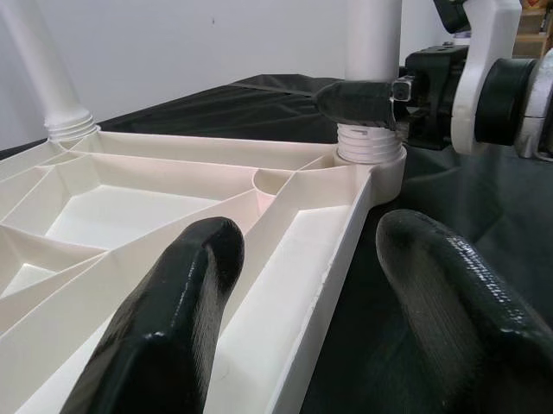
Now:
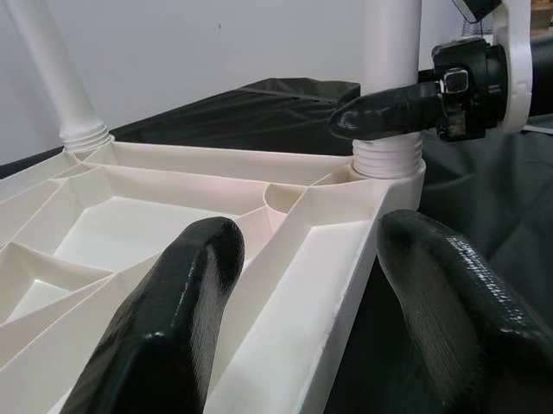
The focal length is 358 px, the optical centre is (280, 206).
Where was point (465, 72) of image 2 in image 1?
moved
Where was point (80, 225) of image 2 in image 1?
[67, 211]
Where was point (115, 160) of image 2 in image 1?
[104, 149]
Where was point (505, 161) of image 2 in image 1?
[491, 156]
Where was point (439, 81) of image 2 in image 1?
moved
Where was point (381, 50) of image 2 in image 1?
[370, 40]
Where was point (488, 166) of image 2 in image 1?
[474, 161]
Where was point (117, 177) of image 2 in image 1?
[106, 164]
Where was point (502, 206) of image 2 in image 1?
[486, 198]
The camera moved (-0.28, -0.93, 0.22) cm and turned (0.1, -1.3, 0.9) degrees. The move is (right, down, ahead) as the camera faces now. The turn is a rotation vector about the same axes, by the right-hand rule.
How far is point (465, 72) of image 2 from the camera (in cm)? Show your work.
Same point in image 1: it moved, so can't triangulate
Depth ≈ 21.2 cm
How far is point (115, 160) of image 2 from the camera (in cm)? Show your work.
Same point in image 1: (104, 149)
Lens distortion: small
With the camera's turn undone = (104, 149) rotated by (-0.1, 1.3, -0.9) degrees = (113, 153)
Parallax in y = 153 - 160 = -7 px, too small to triangulate
Depth ≈ 38.9 cm
